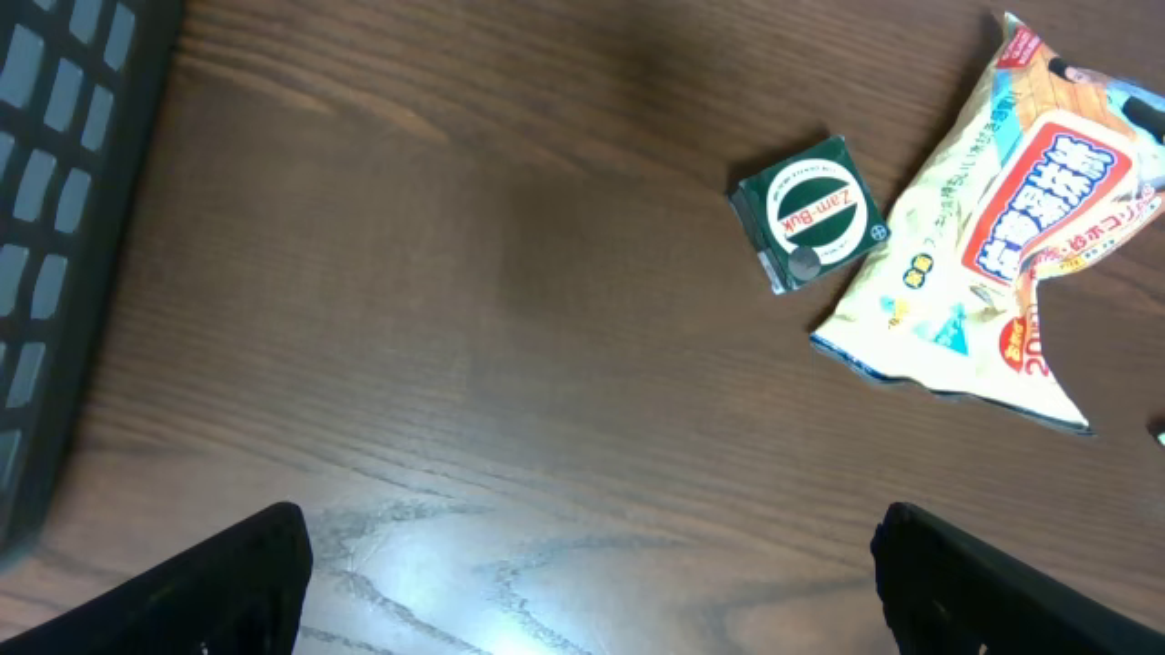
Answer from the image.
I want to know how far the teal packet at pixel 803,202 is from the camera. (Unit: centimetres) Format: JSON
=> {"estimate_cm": 30.6}
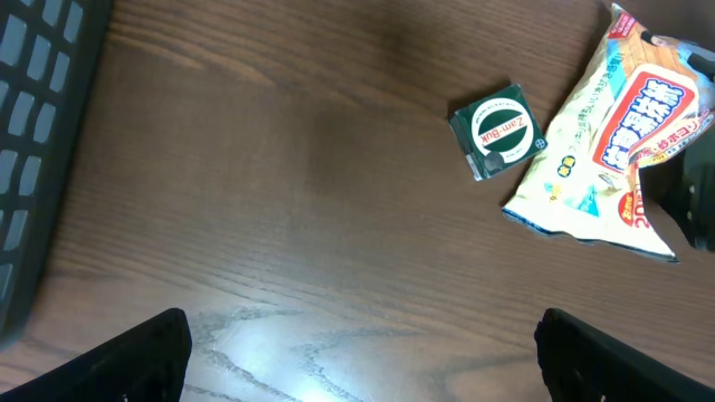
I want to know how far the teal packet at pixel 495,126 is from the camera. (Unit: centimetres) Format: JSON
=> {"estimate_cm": 30.4}
